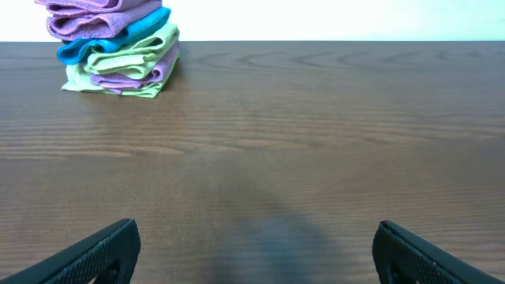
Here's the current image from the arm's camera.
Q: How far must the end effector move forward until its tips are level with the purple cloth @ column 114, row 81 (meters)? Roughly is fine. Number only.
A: 0.31
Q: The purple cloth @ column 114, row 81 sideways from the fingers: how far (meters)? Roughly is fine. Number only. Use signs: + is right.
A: -0.21
